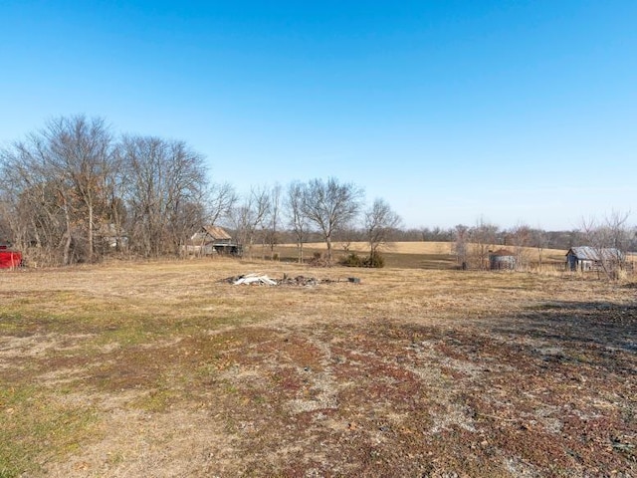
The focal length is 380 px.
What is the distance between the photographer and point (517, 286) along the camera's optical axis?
15945 millimetres

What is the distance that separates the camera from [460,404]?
4105 millimetres

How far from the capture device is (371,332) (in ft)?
25.1

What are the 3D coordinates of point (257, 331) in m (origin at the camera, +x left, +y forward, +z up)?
(1.26, 7.72, -1.89)

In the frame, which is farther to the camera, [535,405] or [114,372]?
[114,372]

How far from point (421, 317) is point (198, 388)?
6.16 meters

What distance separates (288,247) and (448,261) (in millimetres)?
30659

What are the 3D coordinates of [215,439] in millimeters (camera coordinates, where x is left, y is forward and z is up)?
(932, 3402, -1814)

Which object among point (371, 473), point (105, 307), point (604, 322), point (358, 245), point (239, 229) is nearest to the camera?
point (371, 473)

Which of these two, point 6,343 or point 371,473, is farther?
point 6,343

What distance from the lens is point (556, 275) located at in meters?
20.0

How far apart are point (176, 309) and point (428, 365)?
7.23m

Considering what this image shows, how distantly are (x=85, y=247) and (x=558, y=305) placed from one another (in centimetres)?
2929

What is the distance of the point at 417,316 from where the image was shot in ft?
30.9

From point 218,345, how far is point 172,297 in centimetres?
652

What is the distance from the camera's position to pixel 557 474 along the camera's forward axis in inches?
111

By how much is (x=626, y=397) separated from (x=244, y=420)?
167 inches

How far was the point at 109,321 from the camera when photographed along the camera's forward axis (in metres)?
8.54

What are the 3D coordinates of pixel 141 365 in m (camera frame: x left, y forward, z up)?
(2.57, 5.48, -1.85)

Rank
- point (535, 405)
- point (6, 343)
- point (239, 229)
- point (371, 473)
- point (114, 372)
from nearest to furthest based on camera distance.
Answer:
point (371, 473) < point (535, 405) < point (114, 372) < point (6, 343) < point (239, 229)

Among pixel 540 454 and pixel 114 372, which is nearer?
pixel 540 454

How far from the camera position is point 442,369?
527 centimetres

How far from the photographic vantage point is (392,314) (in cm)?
973
